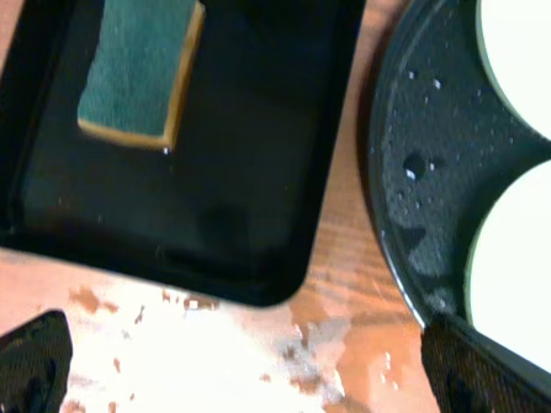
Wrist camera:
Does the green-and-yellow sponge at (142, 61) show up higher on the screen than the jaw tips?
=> yes
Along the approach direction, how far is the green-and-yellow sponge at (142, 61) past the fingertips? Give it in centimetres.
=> 17.0cm
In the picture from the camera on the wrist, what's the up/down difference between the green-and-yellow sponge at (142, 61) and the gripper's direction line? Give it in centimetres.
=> up by 3.8cm
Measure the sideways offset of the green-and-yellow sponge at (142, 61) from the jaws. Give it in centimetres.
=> left by 6.0cm
